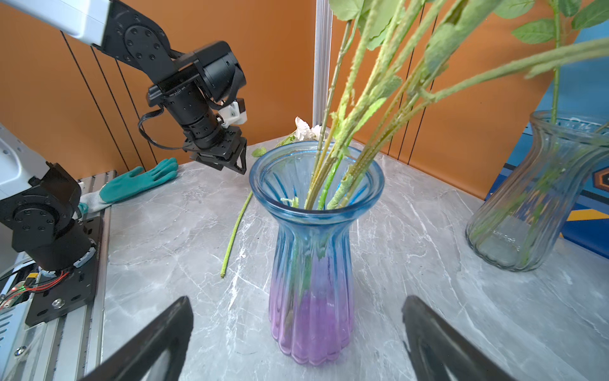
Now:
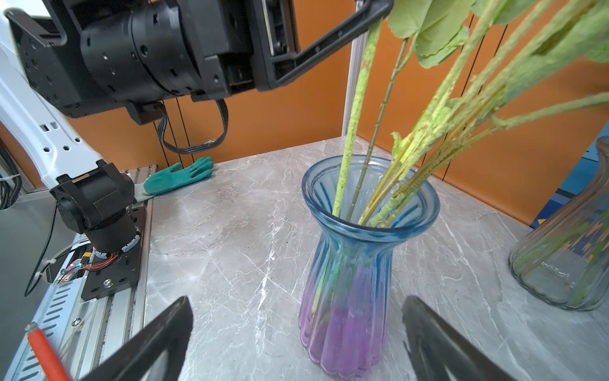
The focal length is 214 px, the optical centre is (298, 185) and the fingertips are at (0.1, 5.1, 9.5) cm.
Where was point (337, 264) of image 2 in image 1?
[294, 252]
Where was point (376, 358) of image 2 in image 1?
[345, 340]
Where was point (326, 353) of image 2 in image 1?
[296, 343]
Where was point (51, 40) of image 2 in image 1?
out of view
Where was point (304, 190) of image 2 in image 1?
[252, 181]
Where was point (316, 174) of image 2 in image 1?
[266, 163]
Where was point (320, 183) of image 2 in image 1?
[273, 173]
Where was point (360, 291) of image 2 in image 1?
[320, 276]
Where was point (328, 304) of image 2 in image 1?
[292, 293]
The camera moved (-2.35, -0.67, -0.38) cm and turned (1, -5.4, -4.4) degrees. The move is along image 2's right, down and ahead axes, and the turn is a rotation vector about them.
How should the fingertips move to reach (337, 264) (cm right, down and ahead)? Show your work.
In image 1: (294, 252)
Lens distortion: small
With the camera's turn undone = (294, 252) rotated by (-1, 5.4, 4.4) degrees = (309, 256)
Parallax in x = 309 - 337 = -28 px
Pixels from centre = 309 - 298 = 11 px
Depth = (focal length * move right - pixels from centre * move ahead) / parallax = (214 * (-2.35) - 11 * (-0.38)) / (-28) = (-502.9 - (-4.18)) / (-28) = -498.72 / (-28) = 17.8 cm
Right of the camera ≈ 3.3 cm
Down from the camera ≈ 6.1 cm
From the fingertips = (right, down, depth) - fingertips = (3.3, 6.1, 17.8) - (0.1, 5.1, 9.5) = (3.2, 1.0, 8.3) cm
Between the fingers? no
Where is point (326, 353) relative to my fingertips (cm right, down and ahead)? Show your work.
In image 1: (296, 343)
Lens distortion: small
With the camera's turn undone = (296, 343) rotated by (-1, 5.4, 4.4) degrees = (304, 349)
Parallax in x = 304 - 326 = -22 px
Pixels from centre = 304 - 298 = 6 px
Depth = (focal length * move right - pixels from centre * move ahead) / parallax = (214 * (-2.35) - 6 * (-0.38)) / (-22) = (-502.9 - (-2.28)) / (-22) = -500.62 / (-22) = 22.8 cm
Right of the camera ≈ 3.1 cm
Down from the camera ≈ 16.8 cm
From the fingertips = (right, down, depth) - fingertips = (3.1, 16.8, 22.8) - (0.1, 5.1, 9.5) = (3.0, 11.7, 13.3) cm
Between the fingers? no
